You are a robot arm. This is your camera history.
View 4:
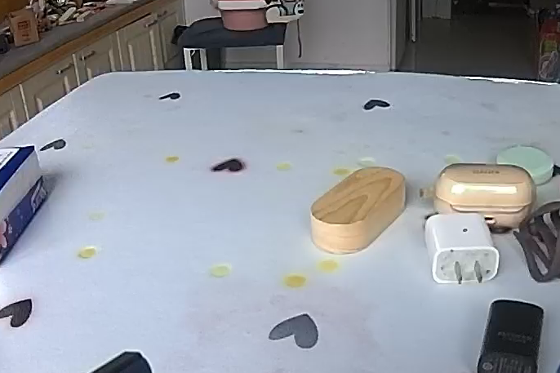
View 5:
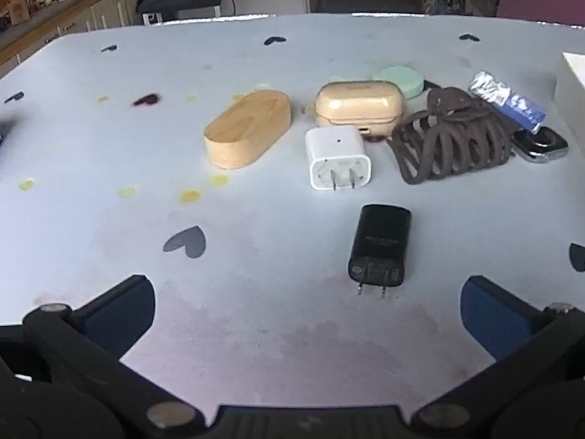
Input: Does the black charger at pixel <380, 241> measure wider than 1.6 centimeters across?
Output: yes
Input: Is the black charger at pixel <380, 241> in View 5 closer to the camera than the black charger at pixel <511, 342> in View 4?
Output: yes
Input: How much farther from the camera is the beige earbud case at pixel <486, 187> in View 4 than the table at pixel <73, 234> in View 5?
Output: 12.5 centimeters
